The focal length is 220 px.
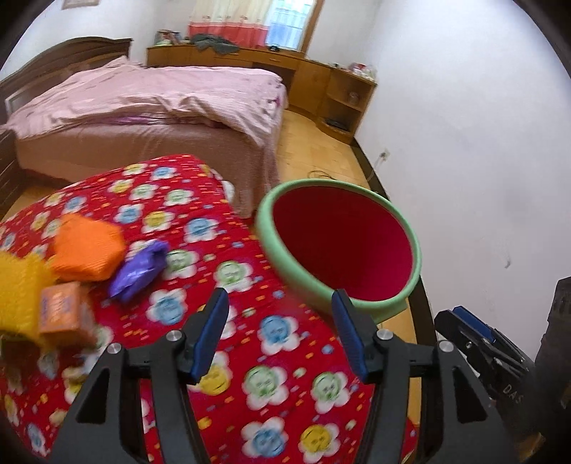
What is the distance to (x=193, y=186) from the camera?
300mm

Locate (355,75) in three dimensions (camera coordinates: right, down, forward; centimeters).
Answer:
(76.9, -171.2, 179.0)

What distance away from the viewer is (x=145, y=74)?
4.068 ft

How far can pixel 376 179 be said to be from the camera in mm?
1611

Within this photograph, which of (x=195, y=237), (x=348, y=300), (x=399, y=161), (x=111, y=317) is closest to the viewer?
(x=348, y=300)

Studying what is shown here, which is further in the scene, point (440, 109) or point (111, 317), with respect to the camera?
point (440, 109)

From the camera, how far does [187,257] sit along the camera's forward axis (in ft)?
0.72

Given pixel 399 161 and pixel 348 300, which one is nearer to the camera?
pixel 348 300

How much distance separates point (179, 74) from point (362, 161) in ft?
5.91

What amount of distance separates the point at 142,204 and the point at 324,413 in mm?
319

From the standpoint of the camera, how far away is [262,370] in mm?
162

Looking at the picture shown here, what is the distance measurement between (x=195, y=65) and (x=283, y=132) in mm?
1812

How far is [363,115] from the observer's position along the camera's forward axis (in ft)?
6.55

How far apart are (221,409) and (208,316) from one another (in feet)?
0.37

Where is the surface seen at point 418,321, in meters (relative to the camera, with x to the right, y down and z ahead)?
(0.659, 0.411, 0.862)

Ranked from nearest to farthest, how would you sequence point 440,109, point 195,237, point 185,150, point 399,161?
point 195,237 → point 185,150 → point 440,109 → point 399,161

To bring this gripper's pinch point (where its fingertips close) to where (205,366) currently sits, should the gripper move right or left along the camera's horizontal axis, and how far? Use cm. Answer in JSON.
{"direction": "left", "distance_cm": 3.0}

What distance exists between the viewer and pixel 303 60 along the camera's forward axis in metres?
2.15

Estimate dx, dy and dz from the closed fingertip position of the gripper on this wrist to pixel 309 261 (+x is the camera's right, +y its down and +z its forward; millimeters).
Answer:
(59, 20, 348)

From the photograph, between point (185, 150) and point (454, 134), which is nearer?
point (185, 150)

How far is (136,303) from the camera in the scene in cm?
16.8

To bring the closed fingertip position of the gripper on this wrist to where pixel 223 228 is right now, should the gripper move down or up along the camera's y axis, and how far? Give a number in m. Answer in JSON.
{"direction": "up", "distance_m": 0.044}

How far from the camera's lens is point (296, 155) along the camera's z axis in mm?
1720

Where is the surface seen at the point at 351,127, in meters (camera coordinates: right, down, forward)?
(0.791, -1.258, 2.243)

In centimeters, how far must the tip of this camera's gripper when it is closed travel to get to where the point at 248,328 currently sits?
8.0

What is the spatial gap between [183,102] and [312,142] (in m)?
1.59

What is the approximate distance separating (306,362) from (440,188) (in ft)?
3.71
